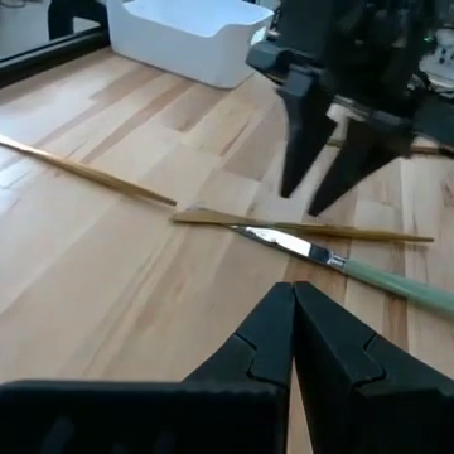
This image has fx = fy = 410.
In which lateral direction, left or right, does the pale green handle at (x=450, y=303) sit relative to the gripper? Right
What's the approach distance from the fingertips to the pale green handle? 15.5 centimetres
In the wrist image, what vertical offset does the pale green handle have from the end effector's pointing axis? 9.0 centimetres down
I need the distance between the fingertips and the silver blade at (x=271, y=237). 20.1 centimetres
